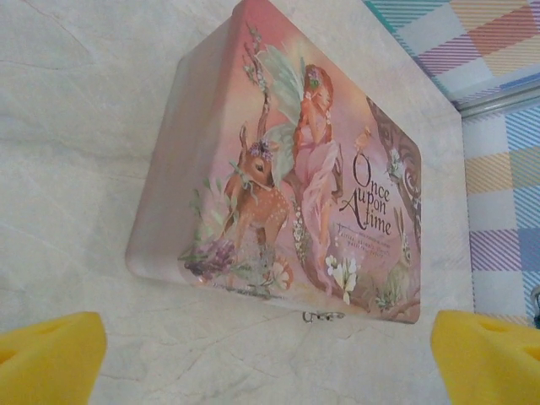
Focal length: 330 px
Is the pink fairy tin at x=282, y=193 left or right of the gripper, and by how much? -> 0.4 inches to the right
